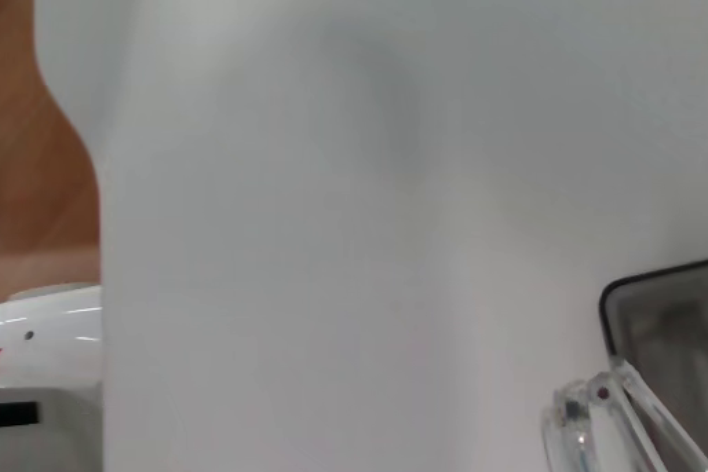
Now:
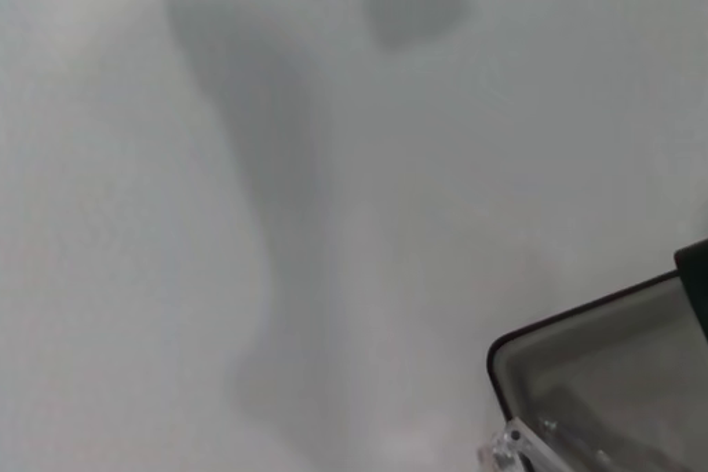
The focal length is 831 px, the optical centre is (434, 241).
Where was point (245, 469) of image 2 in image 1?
[364, 432]
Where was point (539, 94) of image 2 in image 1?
[622, 93]
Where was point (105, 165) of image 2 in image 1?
[235, 166]
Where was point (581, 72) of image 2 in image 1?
[662, 71]
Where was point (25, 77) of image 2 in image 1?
[163, 89]
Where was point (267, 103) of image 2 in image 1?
[375, 108]
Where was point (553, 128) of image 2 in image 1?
[635, 124]
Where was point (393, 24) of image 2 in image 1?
[486, 31]
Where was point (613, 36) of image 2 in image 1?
[692, 36]
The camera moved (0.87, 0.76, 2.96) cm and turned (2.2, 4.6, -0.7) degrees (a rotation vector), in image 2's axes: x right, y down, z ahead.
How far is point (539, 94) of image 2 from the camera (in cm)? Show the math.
Match in image 1: (622, 93)
Lens distortion: small
With the camera's turn undone = (622, 93) rotated by (-2.2, -4.6, 0.7) degrees = (554, 130)
Parallax in y = 130 - 94 = 36 px
Pixels from centre = 130 - 241 = -111 px
Depth = (focal length * move down - pixels from centre * move ahead) / parallax = (831 * 0.76 - (-111) * 2.96) / 36 = (631.56 - (-328.56)) / 36 = 960.12 / 36 = 26.7 cm
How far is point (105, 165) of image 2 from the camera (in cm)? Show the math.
Match in image 1: (235, 166)
Lens distortion: small
With the camera's turn undone = (235, 166) rotated by (-2.2, -4.6, 0.7) degrees = (164, 194)
Parallax in x = 164 - 105 = 59 px
Pixels from centre = 164 - 434 = -270 px
Depth = (focal length * move right - pixels from centre * move ahead) / parallax = (831 * 0.87 - (-270) * 2.96) / 59 = (722.97 - (-799.2)) / 59 = 1522.17 / 59 = 25.8 cm
